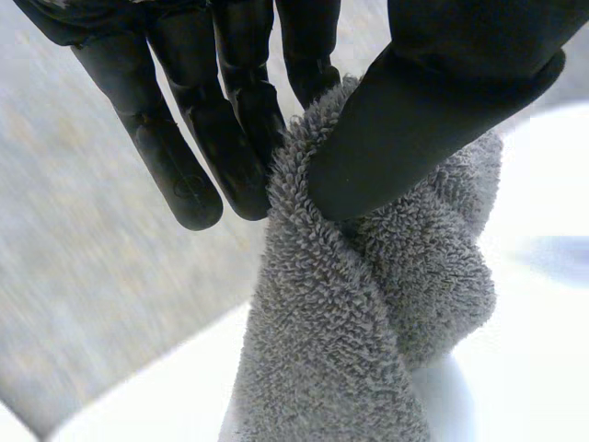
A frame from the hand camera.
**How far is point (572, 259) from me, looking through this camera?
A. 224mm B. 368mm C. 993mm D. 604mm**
B. 368mm

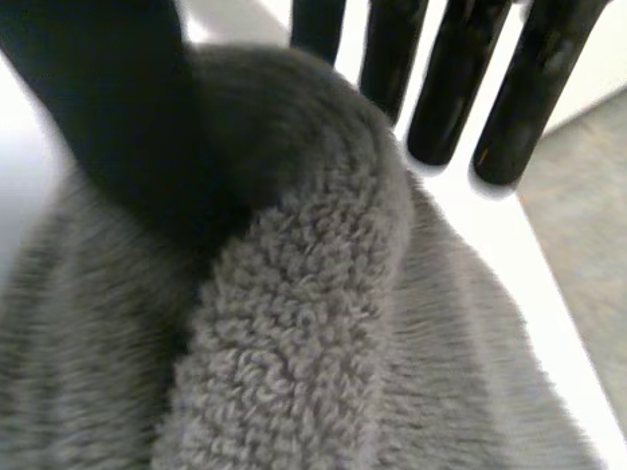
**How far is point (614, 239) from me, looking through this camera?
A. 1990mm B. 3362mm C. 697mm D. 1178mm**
C. 697mm

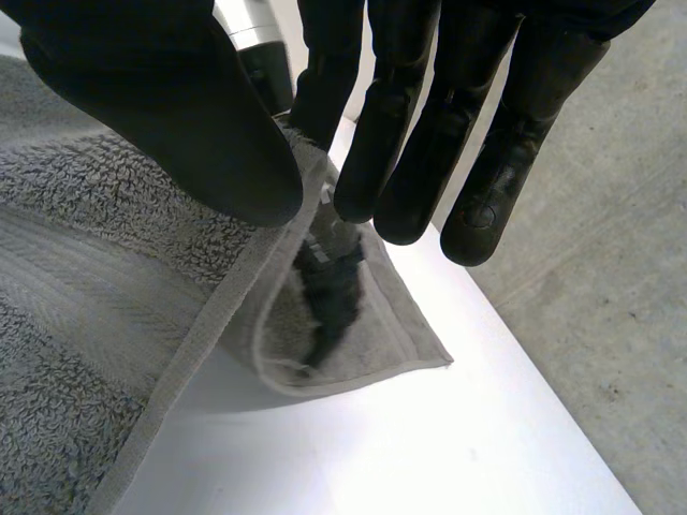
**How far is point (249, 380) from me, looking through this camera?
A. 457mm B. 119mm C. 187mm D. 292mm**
D. 292mm

